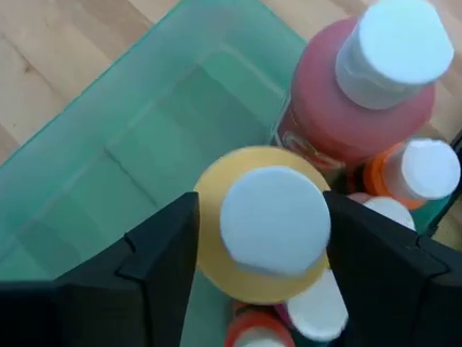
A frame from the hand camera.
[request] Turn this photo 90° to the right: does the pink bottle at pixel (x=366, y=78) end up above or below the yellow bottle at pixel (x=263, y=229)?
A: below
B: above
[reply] A
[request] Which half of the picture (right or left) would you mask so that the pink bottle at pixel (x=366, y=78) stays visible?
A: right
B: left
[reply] B
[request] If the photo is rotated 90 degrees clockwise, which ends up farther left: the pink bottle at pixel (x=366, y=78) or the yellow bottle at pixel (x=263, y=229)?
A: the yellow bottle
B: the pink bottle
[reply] A
